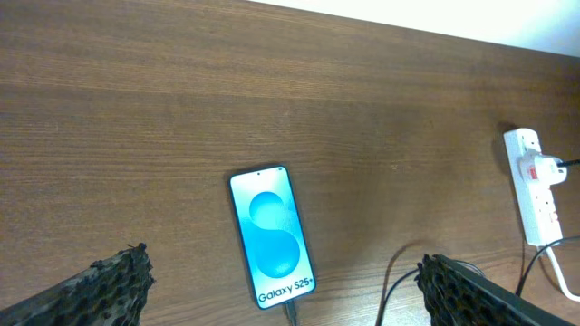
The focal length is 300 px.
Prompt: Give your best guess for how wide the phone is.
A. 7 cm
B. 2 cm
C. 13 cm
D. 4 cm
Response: A

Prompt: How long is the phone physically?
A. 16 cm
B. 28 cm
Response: A

